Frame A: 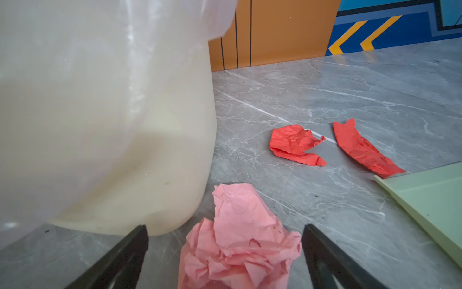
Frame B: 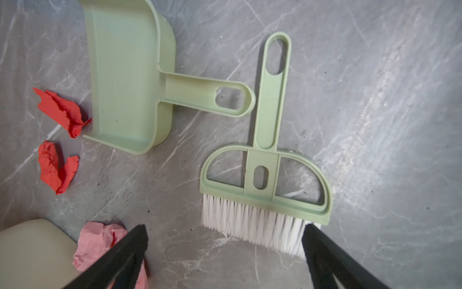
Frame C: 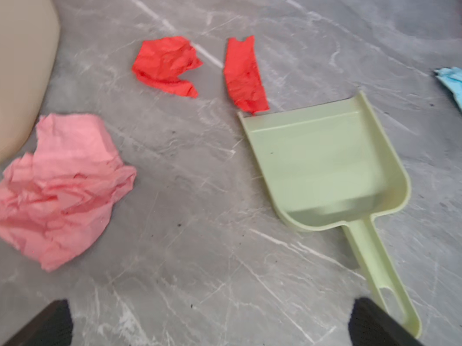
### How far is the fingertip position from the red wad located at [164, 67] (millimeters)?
Looks like 235 mm.

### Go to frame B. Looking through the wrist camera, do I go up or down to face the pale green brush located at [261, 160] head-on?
Up, toward the pale green brush located at [261, 160].

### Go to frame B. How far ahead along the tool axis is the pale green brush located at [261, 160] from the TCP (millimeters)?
The pale green brush located at [261, 160] is 54 mm ahead.

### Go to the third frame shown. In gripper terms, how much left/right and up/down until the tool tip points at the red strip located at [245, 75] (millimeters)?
That's 37 mm to the right and 18 mm up.

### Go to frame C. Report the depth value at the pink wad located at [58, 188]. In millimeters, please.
That's 219 mm.

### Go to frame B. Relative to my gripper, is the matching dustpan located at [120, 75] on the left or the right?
Confirmed: left.

